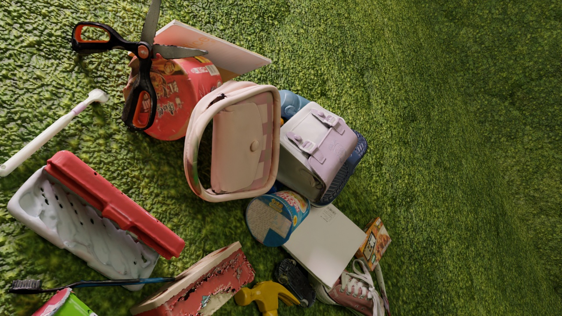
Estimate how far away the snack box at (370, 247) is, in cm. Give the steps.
Edges: (380, 218), (357, 257)
True span across the line of sight ≈ 11.5 cm
Span in pixels = √((380 − 357)² + (257 − 218)²) = 45 px
Focal length ≈ 400 px
Distance from the camera = focal length × true span / span in pixels = 400 × 11.5 / 45 = 102.2 cm
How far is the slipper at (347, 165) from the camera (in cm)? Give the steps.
Edges: (362, 135), (322, 206)
True span across the line of sight ≈ 19.1 cm
Span in pixels = √((362 − 322)² + (206 − 135)²) = 81 px
Distance from the camera = focal length × true span / span in pixels = 400 × 19.1 / 81 = 94.3 cm
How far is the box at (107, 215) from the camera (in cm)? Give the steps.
Edges: (31, 175), (153, 269)
True span across the line of sight ≈ 19.8 cm
Span in pixels = √((153 − 31)² + (269 − 175)²) = 154 px
Distance from the camera = focal length × true span / span in pixels = 400 × 19.8 / 154 = 51.4 cm
